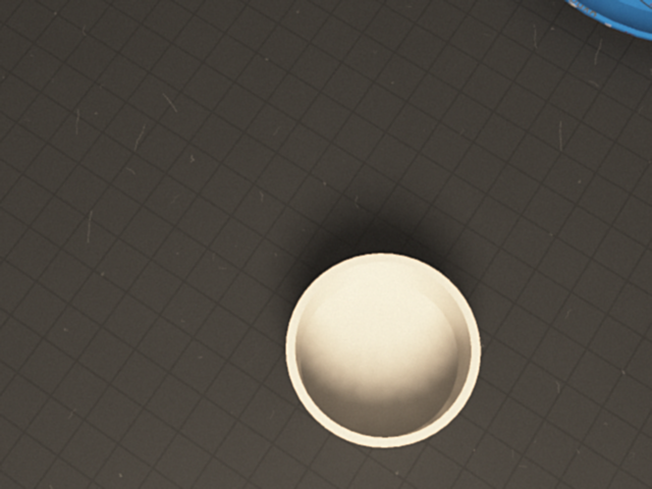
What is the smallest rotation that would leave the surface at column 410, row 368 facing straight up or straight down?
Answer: ~0 degrees.
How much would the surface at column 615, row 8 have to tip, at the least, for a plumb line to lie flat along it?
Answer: ~70 degrees.
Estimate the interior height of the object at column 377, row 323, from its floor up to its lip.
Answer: ~3.4 centimeters.
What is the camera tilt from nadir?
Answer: ~15 degrees.
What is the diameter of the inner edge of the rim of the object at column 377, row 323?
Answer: ~8.4 centimeters.
